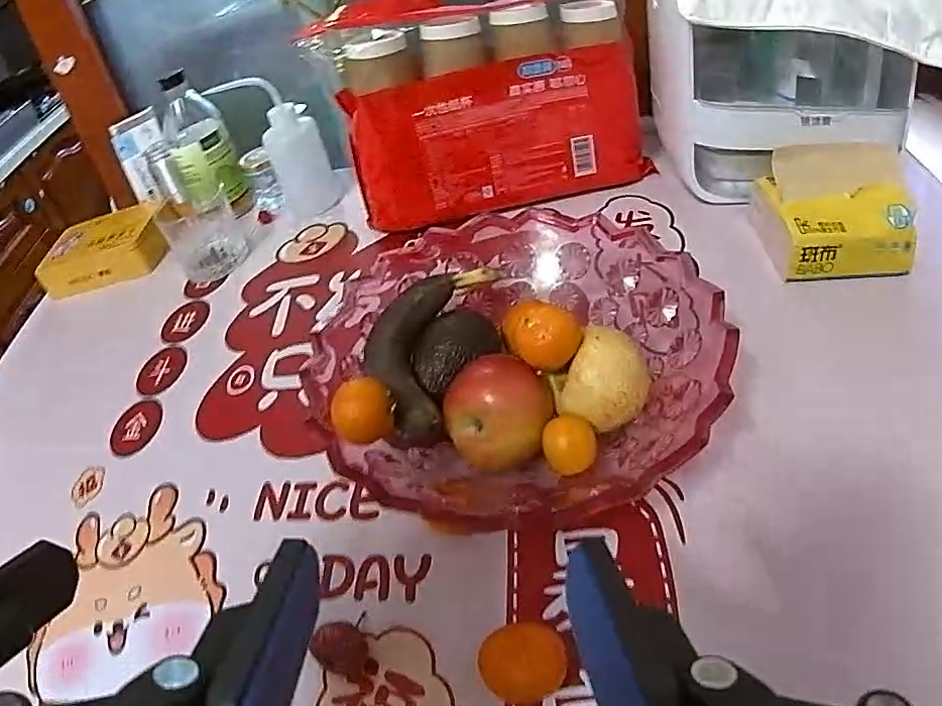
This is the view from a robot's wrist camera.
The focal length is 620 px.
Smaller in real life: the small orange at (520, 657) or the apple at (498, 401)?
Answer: The small orange
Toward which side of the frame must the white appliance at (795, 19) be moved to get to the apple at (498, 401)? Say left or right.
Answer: Left
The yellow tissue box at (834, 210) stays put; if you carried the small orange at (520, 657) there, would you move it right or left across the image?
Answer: Right
